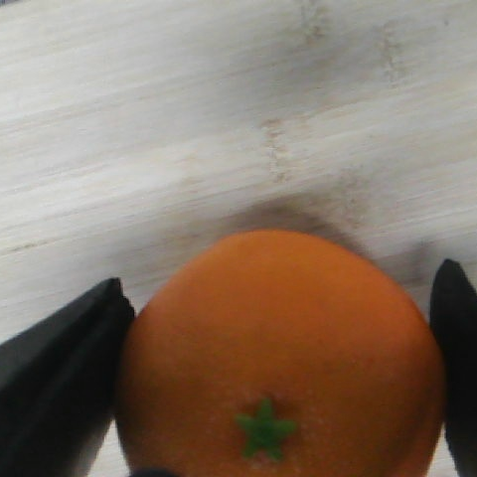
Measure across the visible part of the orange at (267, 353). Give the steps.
Actual size: about 6.4 cm
Edge pixels: (122, 353), (439, 353)
Size in pixels = 439 - 122 = 317 px
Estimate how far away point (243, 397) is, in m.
0.082
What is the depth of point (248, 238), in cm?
10.7
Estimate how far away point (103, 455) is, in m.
0.143
